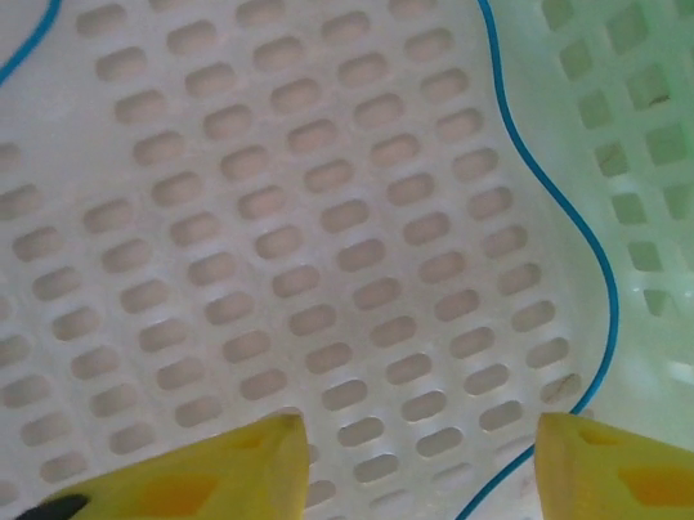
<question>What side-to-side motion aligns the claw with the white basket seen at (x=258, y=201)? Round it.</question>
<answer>The off-center distance of the white basket seen at (x=258, y=201) from the gripper centerline is 4 cm to the left.</answer>
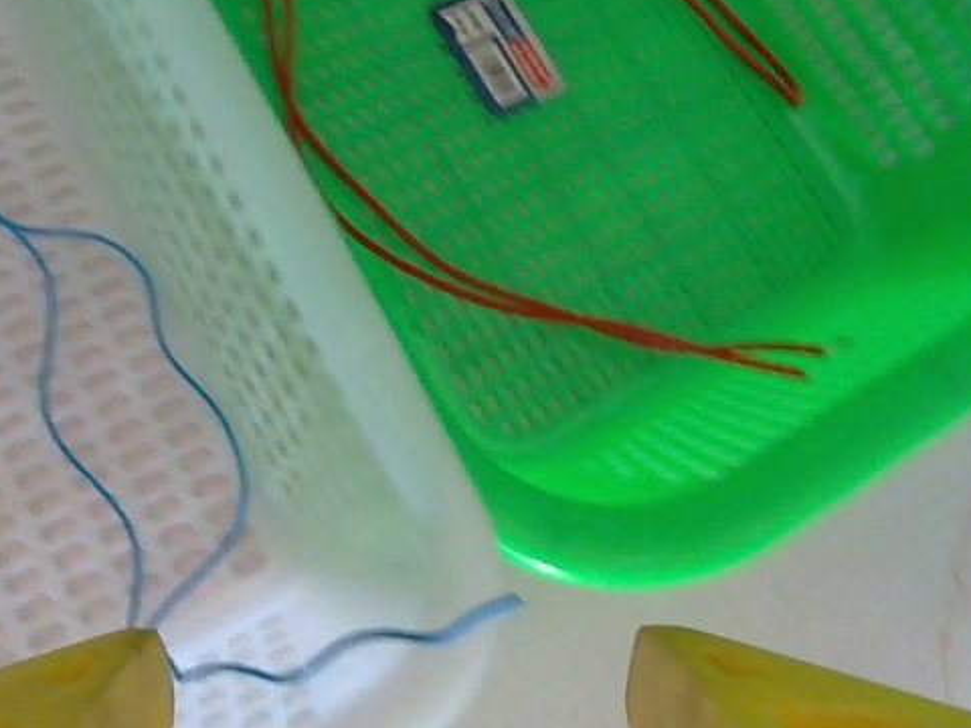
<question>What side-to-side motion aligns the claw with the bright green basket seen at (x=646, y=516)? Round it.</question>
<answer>The off-center distance of the bright green basket seen at (x=646, y=516) from the gripper centerline is 6 cm to the right.</answer>
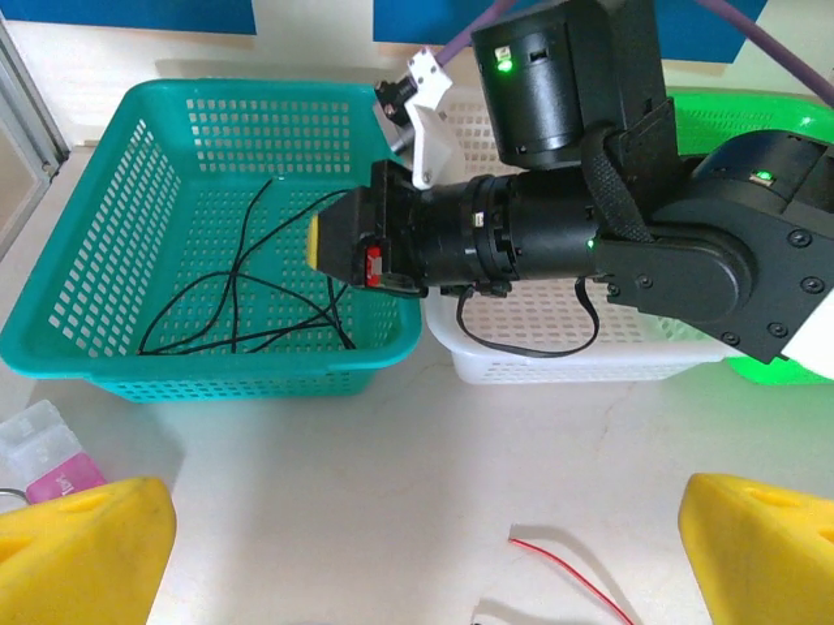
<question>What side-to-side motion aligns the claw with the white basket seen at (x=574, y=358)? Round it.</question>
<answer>The off-center distance of the white basket seen at (x=574, y=358) from the gripper centerline is 10 cm to the right.</answer>
